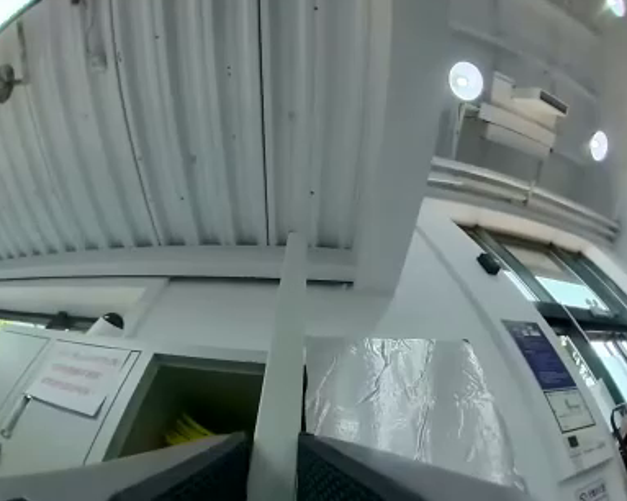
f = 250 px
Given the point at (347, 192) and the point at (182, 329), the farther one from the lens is the point at (347, 192).
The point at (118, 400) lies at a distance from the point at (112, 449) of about 8.8 cm.
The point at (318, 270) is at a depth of 138.9 cm.
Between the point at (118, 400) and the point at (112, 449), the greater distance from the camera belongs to the point at (118, 400).
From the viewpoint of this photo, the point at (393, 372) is 48.5 cm away.
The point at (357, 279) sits 133.9 cm from the camera.
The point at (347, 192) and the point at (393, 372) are 105.7 cm apart.
